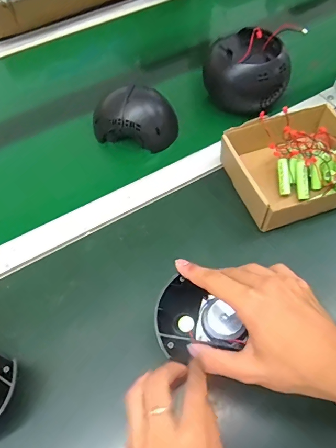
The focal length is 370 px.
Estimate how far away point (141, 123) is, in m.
0.53
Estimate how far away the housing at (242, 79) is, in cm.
57.1
